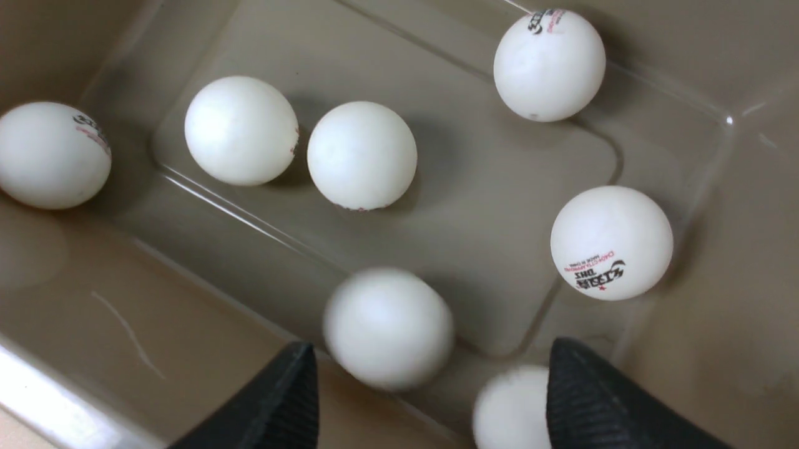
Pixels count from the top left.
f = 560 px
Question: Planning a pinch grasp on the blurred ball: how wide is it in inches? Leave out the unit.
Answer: 1.7

